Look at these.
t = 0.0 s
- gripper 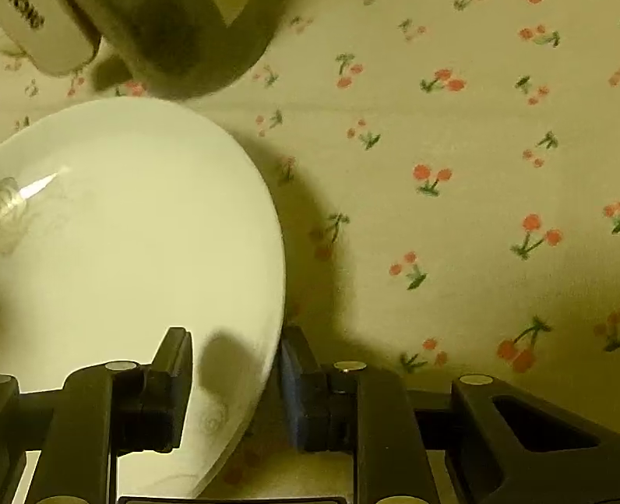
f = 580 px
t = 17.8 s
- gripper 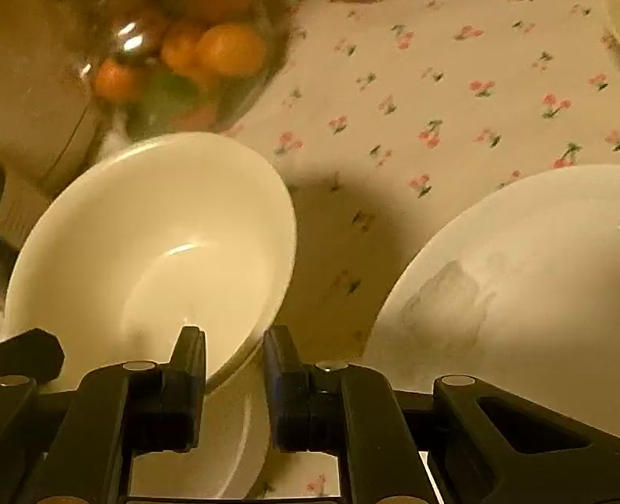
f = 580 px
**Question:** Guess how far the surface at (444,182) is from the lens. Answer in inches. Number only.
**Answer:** 11.5

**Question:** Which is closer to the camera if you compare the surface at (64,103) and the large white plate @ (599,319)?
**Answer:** large white plate @ (599,319)

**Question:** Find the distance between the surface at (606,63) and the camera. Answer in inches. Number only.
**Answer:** 11.3

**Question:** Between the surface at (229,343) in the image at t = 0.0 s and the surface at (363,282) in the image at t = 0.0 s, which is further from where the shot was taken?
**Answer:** surface at (363,282) in the image at t = 0.0 s

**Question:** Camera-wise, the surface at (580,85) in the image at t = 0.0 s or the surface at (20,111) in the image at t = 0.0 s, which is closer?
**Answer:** surface at (580,85) in the image at t = 0.0 s

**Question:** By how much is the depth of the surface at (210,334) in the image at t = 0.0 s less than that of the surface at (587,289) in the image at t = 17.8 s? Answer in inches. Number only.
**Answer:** 2.5

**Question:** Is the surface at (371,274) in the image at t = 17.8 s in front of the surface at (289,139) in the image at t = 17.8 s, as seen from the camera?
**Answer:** Yes.

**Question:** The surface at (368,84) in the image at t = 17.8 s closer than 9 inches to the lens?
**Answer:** No.

